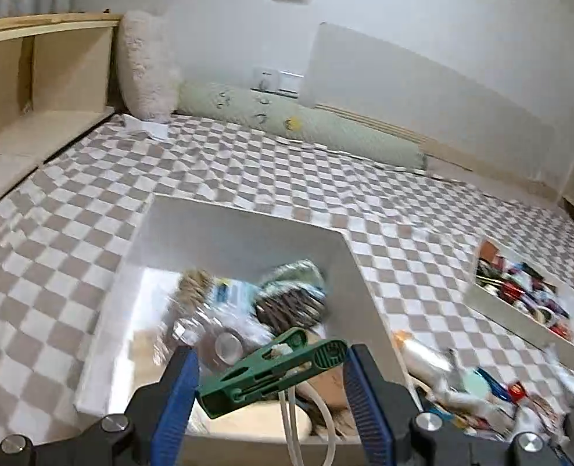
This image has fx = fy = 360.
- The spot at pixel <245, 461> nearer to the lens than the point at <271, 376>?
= No
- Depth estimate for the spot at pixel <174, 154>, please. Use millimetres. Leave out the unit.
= 791
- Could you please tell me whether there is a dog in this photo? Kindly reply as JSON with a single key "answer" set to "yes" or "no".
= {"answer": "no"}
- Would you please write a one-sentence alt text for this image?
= A gripper's dark fingers reach over a white box of assorted small items on a checkered surface.
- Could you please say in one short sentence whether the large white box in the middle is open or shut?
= The large white box is open at the top.
